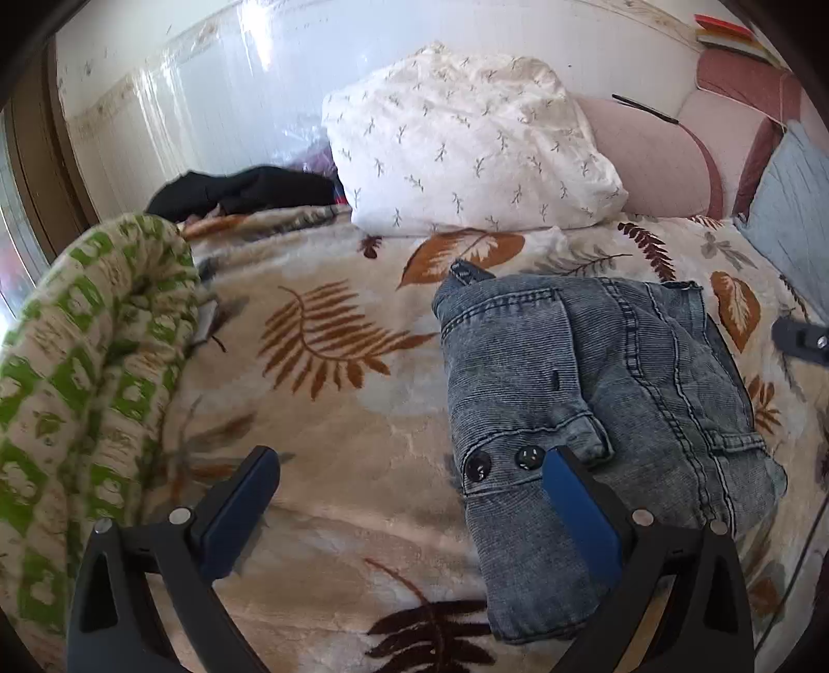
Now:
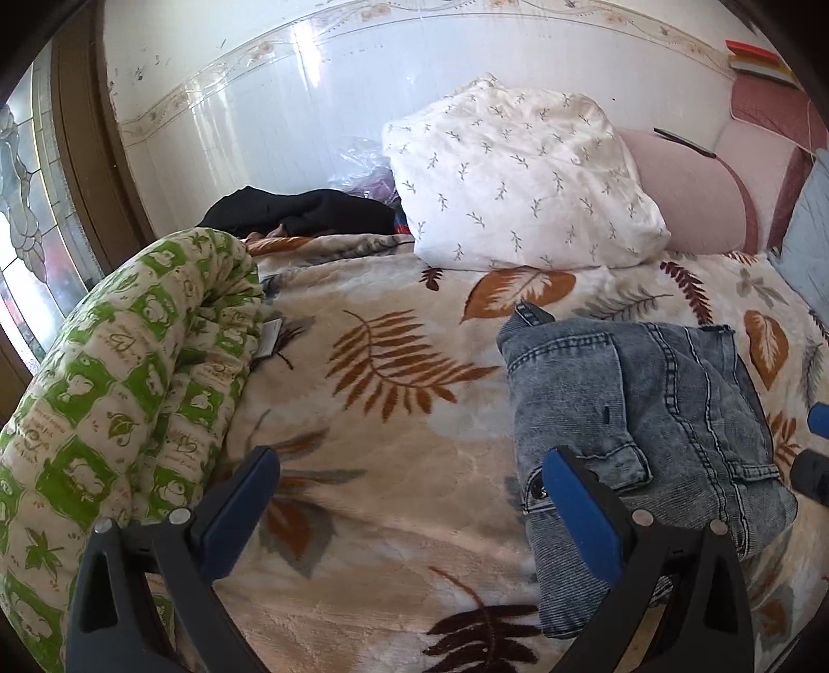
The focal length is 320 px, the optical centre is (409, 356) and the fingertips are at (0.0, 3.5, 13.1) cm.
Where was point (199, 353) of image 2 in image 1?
[131, 343]
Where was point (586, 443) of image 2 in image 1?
[531, 414]
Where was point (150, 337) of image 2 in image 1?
[75, 331]
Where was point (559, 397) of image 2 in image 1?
[497, 361]
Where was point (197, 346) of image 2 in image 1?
[128, 336]
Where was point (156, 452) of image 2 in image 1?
[91, 450]
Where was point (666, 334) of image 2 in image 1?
[623, 289]
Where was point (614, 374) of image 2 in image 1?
[563, 333]
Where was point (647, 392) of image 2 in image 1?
[604, 352]
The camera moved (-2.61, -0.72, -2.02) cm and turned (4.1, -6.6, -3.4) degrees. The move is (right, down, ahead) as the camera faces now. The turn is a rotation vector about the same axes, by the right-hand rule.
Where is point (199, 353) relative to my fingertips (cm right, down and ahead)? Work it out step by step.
Same point in image 1: (131, 343)
Lens distortion: too large to triangulate
Estimated depth ≈ 25.1 cm
Right of the camera ≈ -19.6 cm
Down from the camera ≈ -0.3 cm
Offset = (right, down, depth) − fingertips = (-19.6, -0.3, 25.1) − (0.0, 3.5, 13.1) = (-19.6, -3.8, 12.0) cm
Between the fingers? no
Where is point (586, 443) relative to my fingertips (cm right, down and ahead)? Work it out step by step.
Same point in image 1: (531, 414)
Lens distortion: too large to triangulate
Estimated depth ≈ 15.7 cm
Right of the camera ≈ 10.1 cm
Down from the camera ≈ 5.0 cm
Offset = (right, down, depth) − fingertips = (10.1, 5.0, 15.7) − (0.0, 3.5, 13.1) = (10.1, 1.5, 2.6) cm
Between the fingers? no
